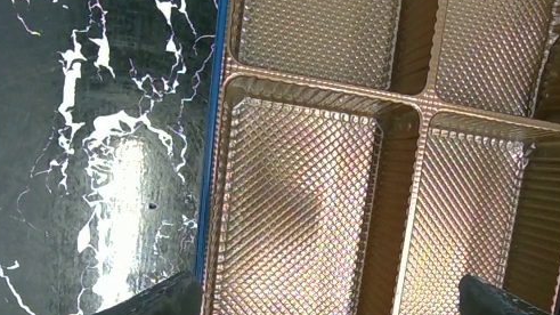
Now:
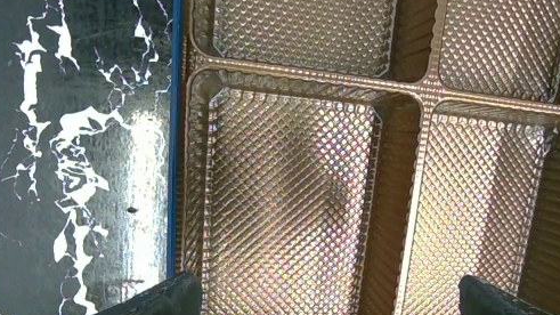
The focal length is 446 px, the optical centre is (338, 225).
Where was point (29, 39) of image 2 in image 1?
[72, 49]
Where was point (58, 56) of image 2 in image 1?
[97, 65]
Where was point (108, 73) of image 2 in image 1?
[140, 81]
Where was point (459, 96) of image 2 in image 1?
[452, 108]
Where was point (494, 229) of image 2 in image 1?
[480, 233]
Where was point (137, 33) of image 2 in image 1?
[168, 48]
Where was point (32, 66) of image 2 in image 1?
[73, 73]
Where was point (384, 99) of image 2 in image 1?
[386, 111]
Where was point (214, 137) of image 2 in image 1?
[235, 140]
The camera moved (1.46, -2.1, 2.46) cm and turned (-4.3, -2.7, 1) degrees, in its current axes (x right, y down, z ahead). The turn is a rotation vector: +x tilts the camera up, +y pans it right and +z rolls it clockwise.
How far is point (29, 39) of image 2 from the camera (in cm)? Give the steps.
In image 1: (72, 49)
Lens distortion: small
Corrected for the turn = (72, 49) rotated by (4.3, 2.7, -1) degrees = (88, 19)
Shift in x = 88 - 29 = 59 px
Pixels from centre = 88 - 338 = -250 px
Depth = (focal length * move right - pixels from centre * move ahead) / shift = (446 * 1.46 - (-250) * 2.46) / 59 = (651.16 - (-615)) / 59 = 1266.16 / 59 = 21.5 cm
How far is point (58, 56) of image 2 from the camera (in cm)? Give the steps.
In image 1: (97, 65)
Lens distortion: small
Corrected for the turn = (97, 65) rotated by (4.3, 2.7, -1) degrees = (114, 35)
Shift in x = 114 - 58 = 56 px
Pixels from centre = 114 - 338 = -224 px
Depth = (focal length * move right - pixels from centre * move ahead) / shift = (446 * 1.46 - (-224) * 2.46) / 56 = (651.16 - (-551.04)) / 56 = 1202.2 / 56 = 21.5 cm
